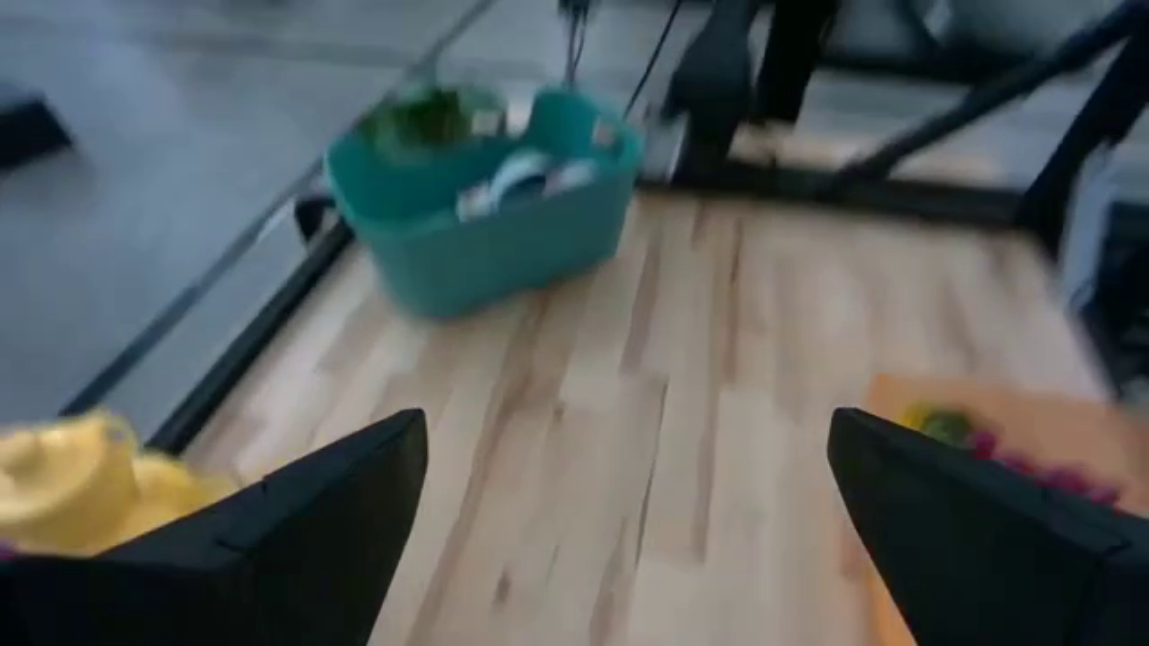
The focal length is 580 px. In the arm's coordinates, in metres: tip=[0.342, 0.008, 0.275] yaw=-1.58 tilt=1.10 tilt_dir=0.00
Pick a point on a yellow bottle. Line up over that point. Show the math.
Yellow bottle: pixel (90, 492)
Where the gripper would land: below the picture
Offset right in the picture: about -0.213 m
Offset up in the picture: about 0.051 m
Picture right, in the arm's axes = (cos(yaw), sin(yaw)) = (cos(-1.58), sin(-1.58)) = (-0.009, -1.000)
Picture up, in the arm's axes = (-sin(yaw), cos(yaw)) = (1.000, -0.009)
Move = offset right * picture right + offset up * picture up = -0.213 * (-0.009, -1.000) + 0.051 * (1.000, -0.009) = (0.053, 0.213) m
New position = tip + move = (0.342, 0.008) + (0.053, 0.213) = (0.395, 0.221) m
Length of the move = sqrt(0.053^2 + 0.213^2) = 0.219 m
Lined up before the move (within 0.02 m)? 0.219 >= 0.02, so no
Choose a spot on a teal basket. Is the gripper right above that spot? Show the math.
Teal basket: pixel (453, 262)
Where the gripper would land: below the picture
Offset right in the picture: about -0.121 m
Offset up in the picture: about 0.315 m
Picture right, in the arm's axes = (cos(yaw), sin(yaw)) = (cos(-1.58), sin(-1.58)) = (-0.009, -1.000)
Picture up, in the arm's axes = (-sin(yaw), cos(yaw)) = (1.000, -0.009)
Move = offset right * picture right + offset up * picture up = -0.121 * (-0.009, -1.000) + 0.315 * (1.000, -0.009) = (0.316, 0.118) m
New position = tip + move = (0.342, 0.008) + (0.316, 0.118) = (0.658, 0.126) m
Length of the move = sqrt(0.316^2 + 0.118^2) = 0.337 m
Lined up (within 0.02 m)? 0.337 >= 0.02, so no
